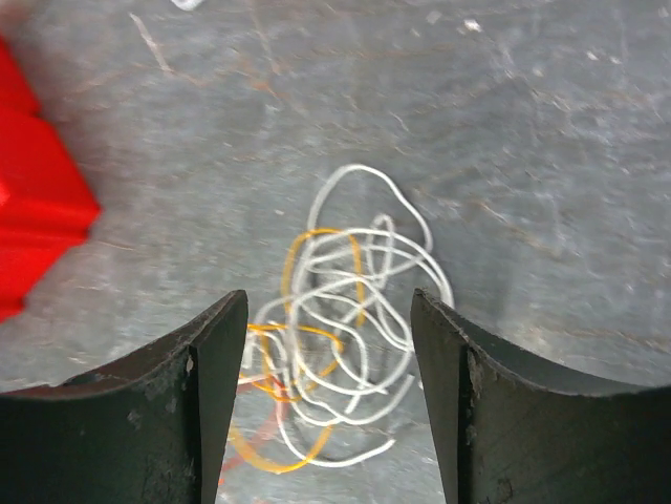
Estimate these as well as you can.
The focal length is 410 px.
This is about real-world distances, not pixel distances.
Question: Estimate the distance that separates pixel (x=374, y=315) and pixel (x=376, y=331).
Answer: 9 mm.

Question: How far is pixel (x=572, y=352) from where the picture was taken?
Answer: 204 mm.

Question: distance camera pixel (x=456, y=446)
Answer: 100 mm.

